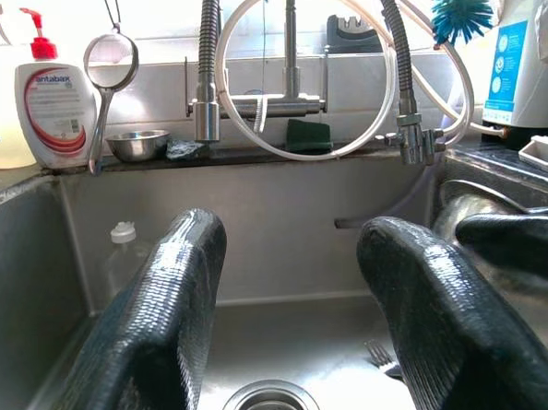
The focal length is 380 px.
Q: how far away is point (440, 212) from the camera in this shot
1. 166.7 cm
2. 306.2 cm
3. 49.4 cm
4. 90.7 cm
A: 3
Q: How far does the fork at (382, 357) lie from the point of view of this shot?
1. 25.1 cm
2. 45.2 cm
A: 2
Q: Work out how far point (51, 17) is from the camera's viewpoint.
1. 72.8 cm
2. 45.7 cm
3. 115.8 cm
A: 2
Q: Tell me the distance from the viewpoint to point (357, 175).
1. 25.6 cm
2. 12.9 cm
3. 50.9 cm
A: 3
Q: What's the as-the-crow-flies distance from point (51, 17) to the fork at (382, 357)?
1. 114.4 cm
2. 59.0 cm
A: 2
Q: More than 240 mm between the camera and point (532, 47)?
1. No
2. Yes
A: 2
